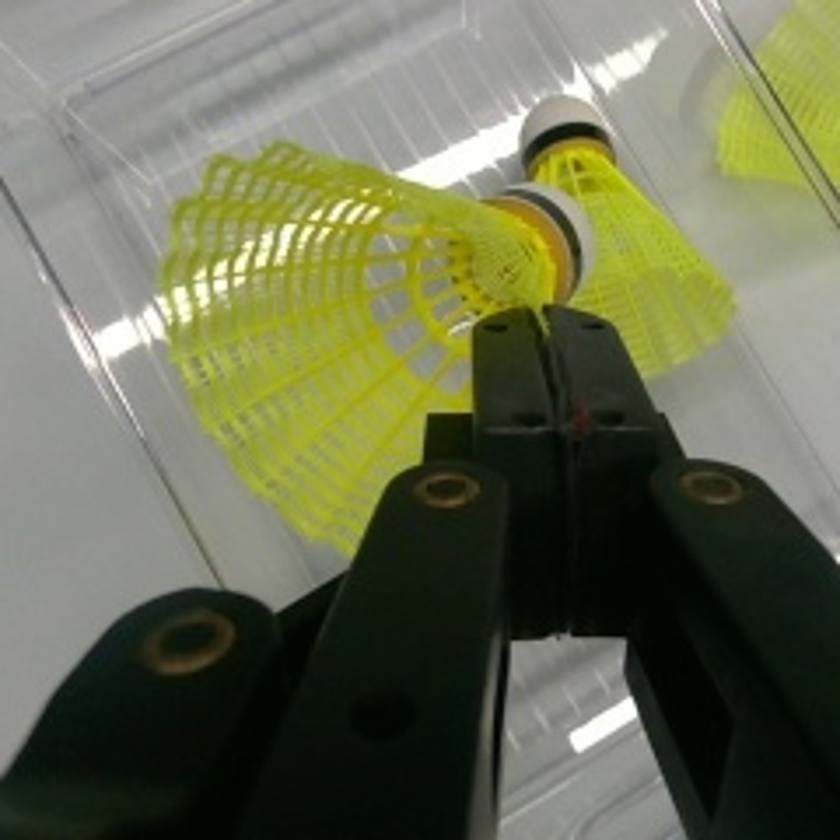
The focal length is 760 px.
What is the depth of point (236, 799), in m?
0.053
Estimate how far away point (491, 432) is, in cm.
8.8
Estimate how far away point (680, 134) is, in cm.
23.9
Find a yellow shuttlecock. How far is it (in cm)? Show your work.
Location: (659, 306)
Endpoints: (524, 128), (695, 354)
Span in the image = sqrt((695 - 524)^2 + (354 - 128)^2) = 283 px
Real span: about 8.0 cm
Depth = focal length * real span / span in the image = 760 * 8.0 / 283 = 21.5 cm
